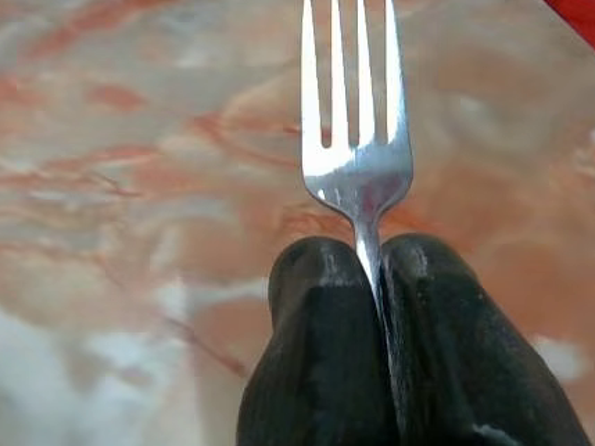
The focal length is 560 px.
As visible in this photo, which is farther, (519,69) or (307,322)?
(519,69)

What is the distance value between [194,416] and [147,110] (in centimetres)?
15.0

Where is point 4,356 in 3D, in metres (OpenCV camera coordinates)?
(-0.088, 0.040, 0.163)

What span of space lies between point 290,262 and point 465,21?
298 millimetres

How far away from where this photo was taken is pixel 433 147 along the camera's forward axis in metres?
0.26

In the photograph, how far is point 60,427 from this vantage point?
0.491 feet

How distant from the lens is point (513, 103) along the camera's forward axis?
28.9 centimetres

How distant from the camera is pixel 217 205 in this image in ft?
0.71

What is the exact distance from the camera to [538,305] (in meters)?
0.20

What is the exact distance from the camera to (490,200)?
0.24 metres

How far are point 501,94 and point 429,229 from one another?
0.11 meters

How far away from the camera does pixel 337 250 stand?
9.3cm

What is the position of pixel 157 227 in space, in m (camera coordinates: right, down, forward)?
(-0.052, 0.002, 0.207)

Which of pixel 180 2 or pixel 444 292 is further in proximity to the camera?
pixel 180 2

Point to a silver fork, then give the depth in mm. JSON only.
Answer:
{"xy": [359, 182], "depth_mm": 118}

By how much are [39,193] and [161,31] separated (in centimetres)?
13.0

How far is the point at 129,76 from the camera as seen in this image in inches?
10.70
